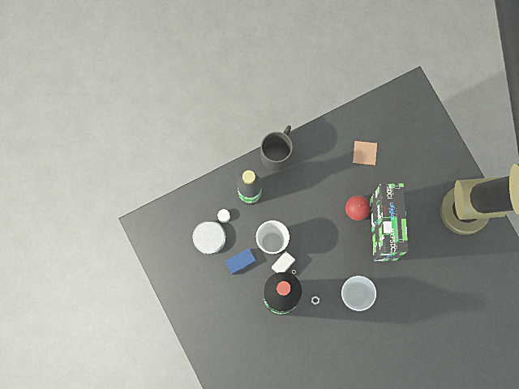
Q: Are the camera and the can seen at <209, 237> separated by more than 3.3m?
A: Nope.
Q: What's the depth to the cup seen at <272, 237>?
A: 2.34m.
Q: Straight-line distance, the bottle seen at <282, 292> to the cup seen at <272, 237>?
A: 0.35m.
